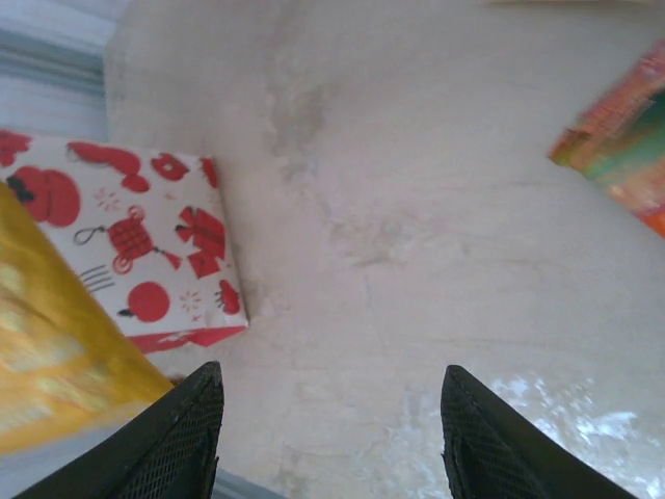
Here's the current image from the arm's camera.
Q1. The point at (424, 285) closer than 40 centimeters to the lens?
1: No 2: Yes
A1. 2

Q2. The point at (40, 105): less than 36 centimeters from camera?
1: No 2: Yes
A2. 1

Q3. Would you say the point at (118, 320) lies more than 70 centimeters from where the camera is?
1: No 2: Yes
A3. 1

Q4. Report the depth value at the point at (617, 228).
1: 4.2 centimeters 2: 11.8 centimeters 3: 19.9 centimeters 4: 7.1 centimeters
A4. 3

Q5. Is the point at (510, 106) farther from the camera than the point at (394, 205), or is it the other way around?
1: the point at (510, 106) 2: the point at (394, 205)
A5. 2

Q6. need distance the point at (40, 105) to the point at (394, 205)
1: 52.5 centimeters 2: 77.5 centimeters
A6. 2

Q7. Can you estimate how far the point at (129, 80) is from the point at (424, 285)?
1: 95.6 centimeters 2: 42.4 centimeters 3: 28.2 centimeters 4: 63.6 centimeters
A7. 4

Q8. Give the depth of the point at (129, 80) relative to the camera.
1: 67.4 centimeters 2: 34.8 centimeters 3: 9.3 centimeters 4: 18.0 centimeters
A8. 1

